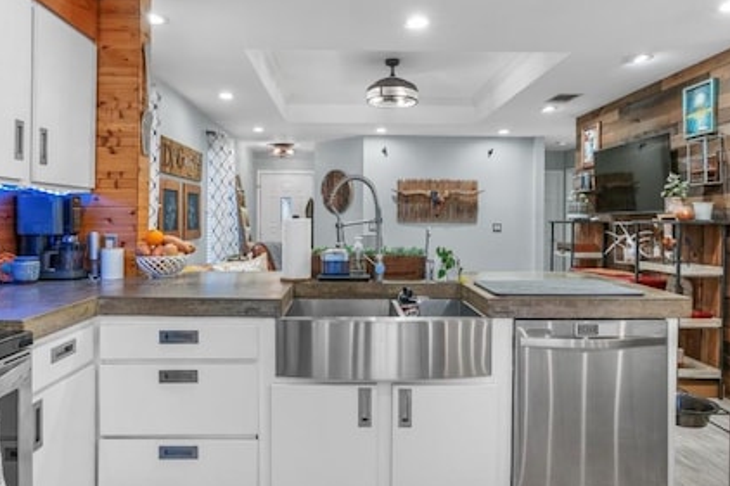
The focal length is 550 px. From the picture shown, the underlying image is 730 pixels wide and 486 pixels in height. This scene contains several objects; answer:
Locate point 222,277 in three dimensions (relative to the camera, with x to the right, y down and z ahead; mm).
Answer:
(-724, 172, 2750)

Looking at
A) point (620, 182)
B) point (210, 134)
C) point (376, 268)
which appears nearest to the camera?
point (376, 268)

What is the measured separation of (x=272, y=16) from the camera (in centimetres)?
327

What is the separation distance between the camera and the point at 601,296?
215 cm

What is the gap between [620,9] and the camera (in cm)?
320

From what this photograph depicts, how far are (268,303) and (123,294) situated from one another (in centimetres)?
56

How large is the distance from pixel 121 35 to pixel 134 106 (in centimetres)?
38

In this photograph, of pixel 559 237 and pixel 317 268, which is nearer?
pixel 317 268

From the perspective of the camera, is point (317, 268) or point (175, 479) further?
point (317, 268)

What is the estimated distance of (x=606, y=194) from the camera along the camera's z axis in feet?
18.3

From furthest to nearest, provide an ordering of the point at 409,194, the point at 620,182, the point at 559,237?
the point at 559,237, the point at 409,194, the point at 620,182

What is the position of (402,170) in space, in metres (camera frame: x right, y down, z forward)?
(0.52, -1.03, 7.73)

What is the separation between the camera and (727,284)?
13.0 ft

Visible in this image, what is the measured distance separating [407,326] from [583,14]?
2.38m

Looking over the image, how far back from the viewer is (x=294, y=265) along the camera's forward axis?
2.58 metres

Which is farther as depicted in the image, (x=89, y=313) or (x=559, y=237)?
(x=559, y=237)

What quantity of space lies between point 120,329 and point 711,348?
409 centimetres

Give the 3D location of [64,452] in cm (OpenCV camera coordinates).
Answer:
(-102, 71, 185)

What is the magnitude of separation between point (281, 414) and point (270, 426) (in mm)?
61

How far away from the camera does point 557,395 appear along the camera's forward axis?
83.9 inches

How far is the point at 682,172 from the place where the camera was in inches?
178

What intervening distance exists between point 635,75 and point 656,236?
1.39 meters

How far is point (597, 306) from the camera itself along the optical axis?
6.97ft
